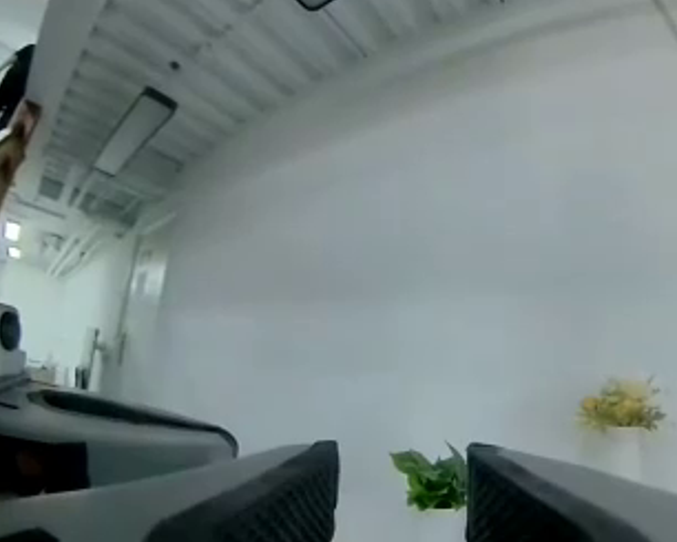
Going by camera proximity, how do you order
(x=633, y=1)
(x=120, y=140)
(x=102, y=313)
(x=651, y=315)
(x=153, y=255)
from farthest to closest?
(x=102, y=313) → (x=153, y=255) → (x=120, y=140) → (x=633, y=1) → (x=651, y=315)

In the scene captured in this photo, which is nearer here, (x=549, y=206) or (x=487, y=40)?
(x=549, y=206)

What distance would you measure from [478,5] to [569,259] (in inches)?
52.84

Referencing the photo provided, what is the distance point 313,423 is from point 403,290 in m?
0.574

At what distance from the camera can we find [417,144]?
1.204 metres

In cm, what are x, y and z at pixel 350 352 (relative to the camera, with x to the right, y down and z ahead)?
(3.7, 27.9, 112.1)

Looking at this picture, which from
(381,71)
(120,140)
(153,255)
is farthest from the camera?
(153,255)

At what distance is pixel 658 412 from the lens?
435 mm

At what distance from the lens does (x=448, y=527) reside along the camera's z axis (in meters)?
0.737

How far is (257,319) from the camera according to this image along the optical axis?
1.506 metres

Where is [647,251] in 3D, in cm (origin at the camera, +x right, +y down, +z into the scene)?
(76.0, -5.1, 61.4)

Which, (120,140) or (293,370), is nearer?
(293,370)

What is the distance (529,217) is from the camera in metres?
0.847

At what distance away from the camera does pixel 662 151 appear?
2.058ft

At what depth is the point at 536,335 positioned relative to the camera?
75.2cm

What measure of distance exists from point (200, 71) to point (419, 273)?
1827mm

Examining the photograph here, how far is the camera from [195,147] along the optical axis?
8.511 feet

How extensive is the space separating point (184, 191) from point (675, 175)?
2940 mm

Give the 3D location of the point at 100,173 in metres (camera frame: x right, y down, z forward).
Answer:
(-2.032, -0.801, 2.563)

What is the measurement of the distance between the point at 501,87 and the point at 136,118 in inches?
75.02

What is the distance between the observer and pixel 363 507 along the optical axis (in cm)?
91.4

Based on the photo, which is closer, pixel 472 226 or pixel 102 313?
pixel 472 226

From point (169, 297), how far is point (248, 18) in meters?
1.740
